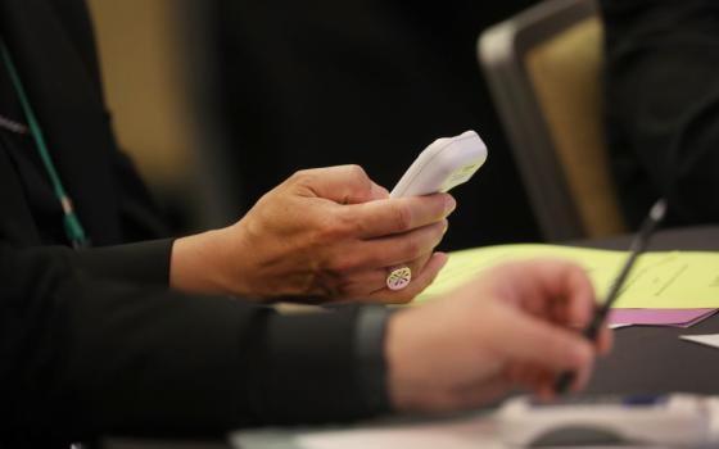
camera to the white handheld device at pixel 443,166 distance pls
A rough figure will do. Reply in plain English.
Estimated at 1.2m.
